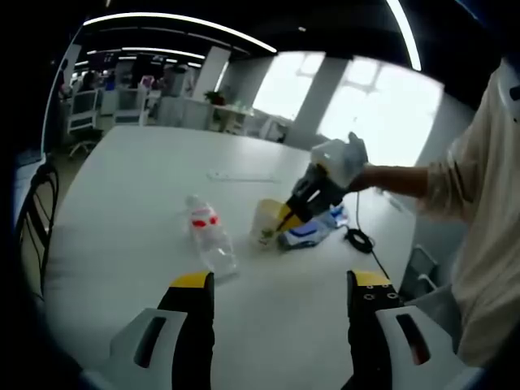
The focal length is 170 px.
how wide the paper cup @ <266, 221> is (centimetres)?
about 4.7 centimetres
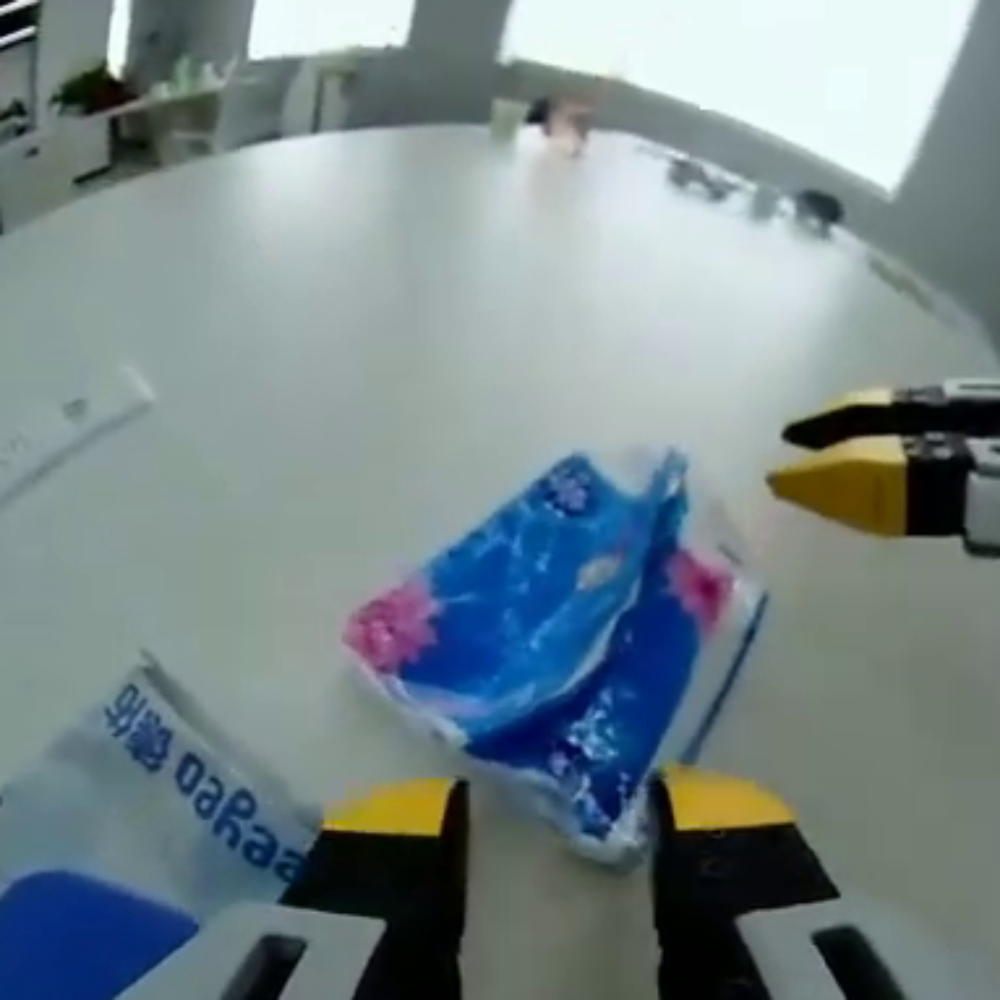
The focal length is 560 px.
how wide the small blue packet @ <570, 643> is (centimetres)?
about 11.0 centimetres
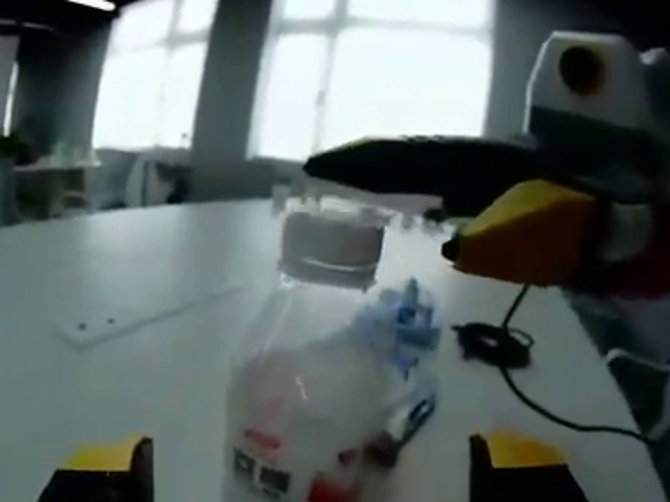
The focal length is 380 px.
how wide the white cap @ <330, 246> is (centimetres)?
about 2.1 centimetres
